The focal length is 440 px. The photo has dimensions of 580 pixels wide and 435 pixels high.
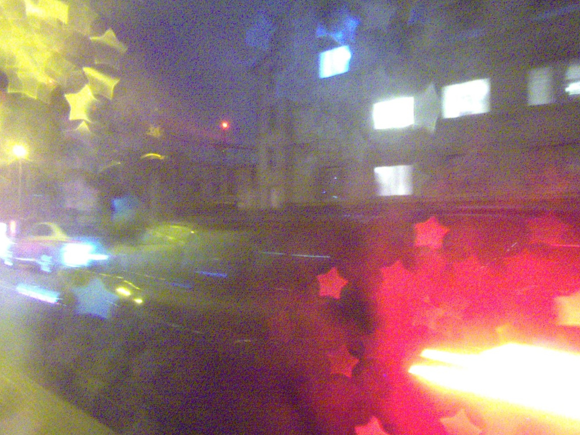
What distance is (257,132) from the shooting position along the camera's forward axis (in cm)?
3534

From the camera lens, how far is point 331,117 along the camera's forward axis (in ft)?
71.4

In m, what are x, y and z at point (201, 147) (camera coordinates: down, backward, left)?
(-2.60, -16.60, 3.40)

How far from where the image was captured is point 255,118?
3576cm

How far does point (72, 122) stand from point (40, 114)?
1.73m

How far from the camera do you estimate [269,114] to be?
111 feet

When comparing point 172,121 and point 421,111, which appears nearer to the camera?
point 172,121

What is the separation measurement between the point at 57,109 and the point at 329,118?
14.7 metres

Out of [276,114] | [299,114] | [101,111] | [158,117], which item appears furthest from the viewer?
[276,114]

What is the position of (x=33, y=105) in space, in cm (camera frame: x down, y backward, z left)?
(-645, -2562, 1529)

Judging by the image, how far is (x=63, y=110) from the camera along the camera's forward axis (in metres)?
23.4

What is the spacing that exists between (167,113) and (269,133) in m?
17.0

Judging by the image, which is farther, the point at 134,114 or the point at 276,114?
the point at 276,114

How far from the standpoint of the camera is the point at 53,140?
2506cm

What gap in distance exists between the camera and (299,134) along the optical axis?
22.8m

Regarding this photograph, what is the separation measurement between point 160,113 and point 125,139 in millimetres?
1719

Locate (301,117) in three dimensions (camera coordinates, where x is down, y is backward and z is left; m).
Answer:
(-5.03, -22.63, -0.57)

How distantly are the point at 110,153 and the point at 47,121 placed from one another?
31297 mm

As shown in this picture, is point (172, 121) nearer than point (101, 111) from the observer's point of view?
Yes

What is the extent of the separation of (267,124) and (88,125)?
1379 centimetres

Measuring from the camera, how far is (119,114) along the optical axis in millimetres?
26030

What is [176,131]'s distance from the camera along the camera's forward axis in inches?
677

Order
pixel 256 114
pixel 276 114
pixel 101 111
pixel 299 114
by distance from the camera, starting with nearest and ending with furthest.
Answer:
pixel 299 114
pixel 101 111
pixel 276 114
pixel 256 114
